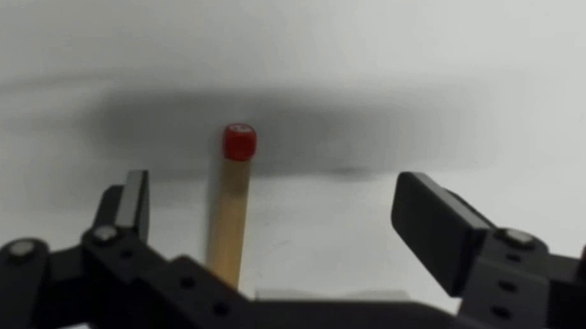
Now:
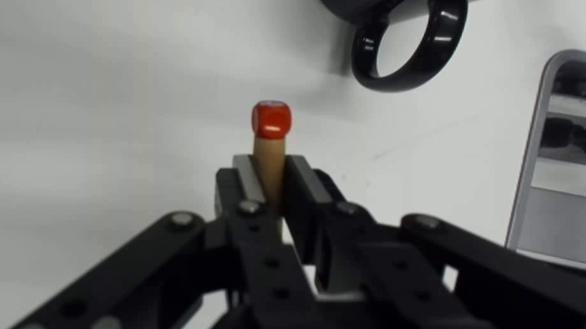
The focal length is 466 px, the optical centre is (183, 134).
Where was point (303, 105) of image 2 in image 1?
out of view
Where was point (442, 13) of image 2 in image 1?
out of view
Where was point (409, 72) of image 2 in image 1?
out of view
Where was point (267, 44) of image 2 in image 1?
out of view
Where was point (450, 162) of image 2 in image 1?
out of view
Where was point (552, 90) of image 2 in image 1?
out of view
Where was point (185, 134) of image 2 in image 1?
out of view
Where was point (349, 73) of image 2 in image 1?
out of view
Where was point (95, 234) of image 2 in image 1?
[97, 5]
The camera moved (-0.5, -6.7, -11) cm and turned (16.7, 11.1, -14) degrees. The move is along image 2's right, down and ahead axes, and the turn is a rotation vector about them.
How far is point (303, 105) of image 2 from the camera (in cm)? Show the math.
Same point in image 1: out of view, so can't triangulate
Estimated depth: about 28.5 cm
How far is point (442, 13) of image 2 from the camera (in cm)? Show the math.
Same point in image 1: out of view, so can't triangulate
Estimated depth: about 19.1 cm
